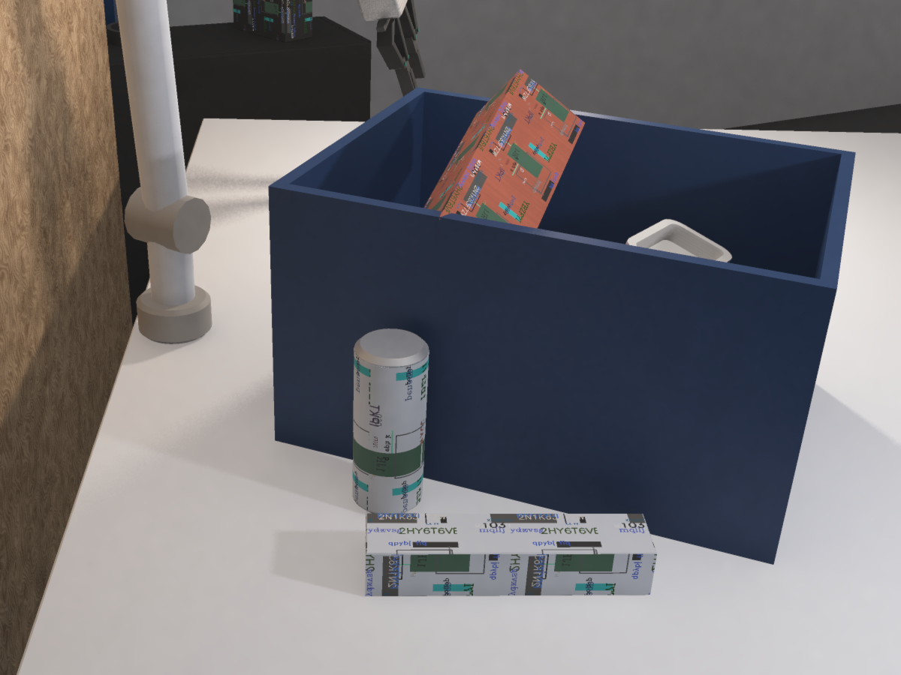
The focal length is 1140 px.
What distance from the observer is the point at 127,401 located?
976 millimetres

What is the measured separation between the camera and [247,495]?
866mm

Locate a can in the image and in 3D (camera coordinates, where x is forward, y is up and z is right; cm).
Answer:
[389, 420], at (80.8, -5.9, -4.3)

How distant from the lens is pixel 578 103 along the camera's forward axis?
4.098 m

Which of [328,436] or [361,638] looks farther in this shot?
[328,436]

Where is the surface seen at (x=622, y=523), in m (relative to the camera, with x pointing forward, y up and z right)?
(0.797, -0.129, 0.120)

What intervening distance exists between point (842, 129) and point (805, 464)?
13.023 ft

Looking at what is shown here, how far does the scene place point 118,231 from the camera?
1718mm

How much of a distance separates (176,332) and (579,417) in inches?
16.68

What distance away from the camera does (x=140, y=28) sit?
0.933 m

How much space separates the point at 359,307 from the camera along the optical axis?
85.0 centimetres

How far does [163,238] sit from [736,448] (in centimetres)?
53.4

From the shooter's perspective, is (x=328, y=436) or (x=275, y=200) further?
(x=328, y=436)

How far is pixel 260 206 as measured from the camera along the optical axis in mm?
1386

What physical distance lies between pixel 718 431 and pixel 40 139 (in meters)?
0.839

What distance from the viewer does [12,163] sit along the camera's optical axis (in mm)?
1150

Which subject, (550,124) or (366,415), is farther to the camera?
(550,124)

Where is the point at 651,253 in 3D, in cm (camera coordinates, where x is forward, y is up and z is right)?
(75.6, 5.5, 13.3)
